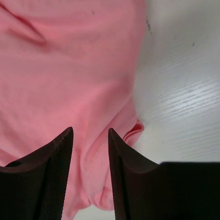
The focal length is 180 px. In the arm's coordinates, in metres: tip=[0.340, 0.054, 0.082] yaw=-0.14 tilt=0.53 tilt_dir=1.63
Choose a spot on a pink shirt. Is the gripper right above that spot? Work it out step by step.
Pink shirt: pixel (38, 68)
Where the gripper would land: (98, 107)
Gap right in the picture: about -0.070 m
Gap up in the picture: about 0.042 m
Picture right, in the arm's axes = (cos(yaw), sin(yaw)) = (cos(-0.14), sin(-0.14)) = (0.990, -0.140)
Picture up, in the arm's axes = (-sin(yaw), cos(yaw)) = (0.140, 0.990)
Move = gap right * picture right + gap up * picture up = -0.070 * (0.990, -0.140) + 0.042 * (0.140, 0.990) = (-0.063, 0.051) m
Target = tip + move = (0.340, 0.054) + (-0.063, 0.051) = (0.277, 0.105) m
Distance to move = sqrt((-0.063)^2 + 0.051^2) = 0.081 m
Lined up (within 0.02 m)? 0.081 >= 0.02, so no
